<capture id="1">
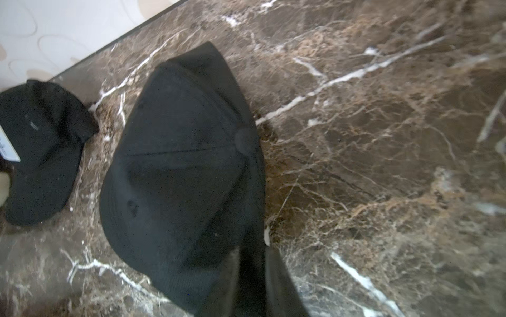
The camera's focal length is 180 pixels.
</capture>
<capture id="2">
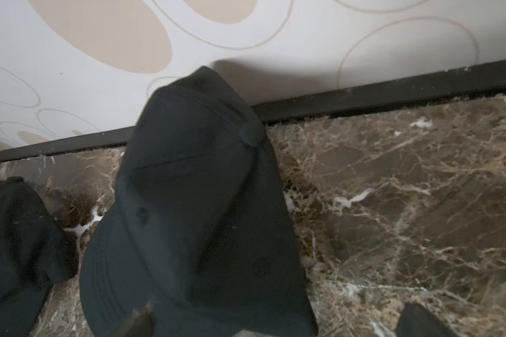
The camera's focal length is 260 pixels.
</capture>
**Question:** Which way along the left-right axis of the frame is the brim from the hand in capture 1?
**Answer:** left

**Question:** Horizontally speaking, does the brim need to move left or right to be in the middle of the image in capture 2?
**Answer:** right

